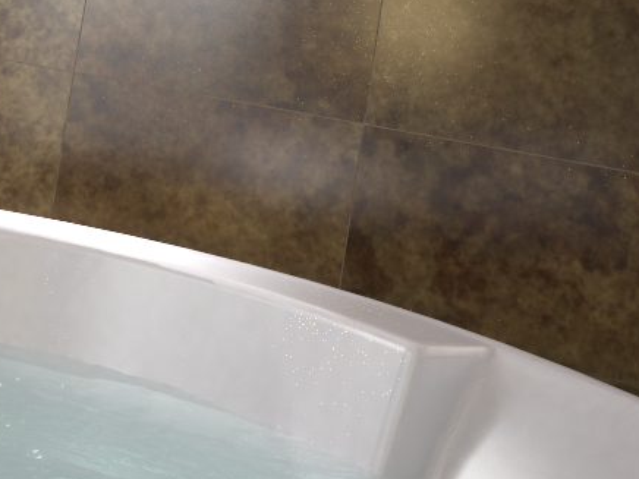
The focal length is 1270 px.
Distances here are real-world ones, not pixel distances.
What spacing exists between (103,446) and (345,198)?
1.19 meters

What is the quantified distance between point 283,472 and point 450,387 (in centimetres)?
21

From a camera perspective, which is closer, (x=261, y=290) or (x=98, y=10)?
(x=261, y=290)

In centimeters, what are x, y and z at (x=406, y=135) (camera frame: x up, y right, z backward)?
(19, 16, -240)

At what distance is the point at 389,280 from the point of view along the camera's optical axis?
8.01ft

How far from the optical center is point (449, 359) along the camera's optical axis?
1.41m

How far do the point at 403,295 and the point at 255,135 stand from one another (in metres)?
0.40

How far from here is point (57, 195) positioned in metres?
2.54

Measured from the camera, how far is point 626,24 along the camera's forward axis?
7.56ft

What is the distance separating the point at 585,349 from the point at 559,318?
0.07 metres

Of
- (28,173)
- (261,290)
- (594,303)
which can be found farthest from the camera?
(28,173)

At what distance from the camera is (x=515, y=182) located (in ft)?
7.80

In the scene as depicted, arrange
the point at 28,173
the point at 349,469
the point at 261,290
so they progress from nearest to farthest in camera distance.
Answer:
the point at 349,469 < the point at 261,290 < the point at 28,173

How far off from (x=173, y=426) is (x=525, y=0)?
1.24 metres

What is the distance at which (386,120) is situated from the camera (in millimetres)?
2403

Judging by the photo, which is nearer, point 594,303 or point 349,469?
point 349,469

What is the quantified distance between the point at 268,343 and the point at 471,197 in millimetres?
973

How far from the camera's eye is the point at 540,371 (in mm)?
1408

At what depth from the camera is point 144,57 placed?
2.47 m

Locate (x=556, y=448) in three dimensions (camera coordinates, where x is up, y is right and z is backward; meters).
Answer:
(-0.19, 0.22, -1.34)

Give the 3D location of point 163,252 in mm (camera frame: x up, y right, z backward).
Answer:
(-17, -195, -1621)

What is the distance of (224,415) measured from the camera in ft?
4.86
